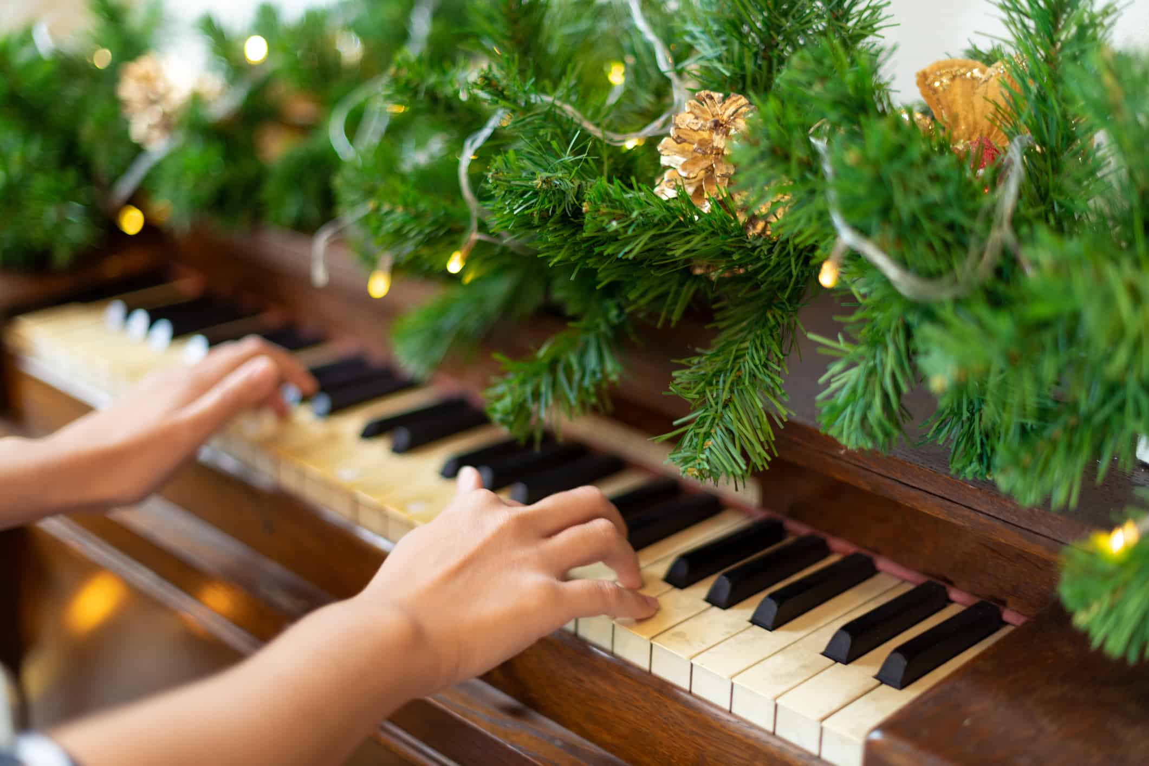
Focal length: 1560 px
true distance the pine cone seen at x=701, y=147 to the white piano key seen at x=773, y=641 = 9.5 in
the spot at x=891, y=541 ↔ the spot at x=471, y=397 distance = 13.2 in
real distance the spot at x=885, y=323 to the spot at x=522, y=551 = 8.2 in
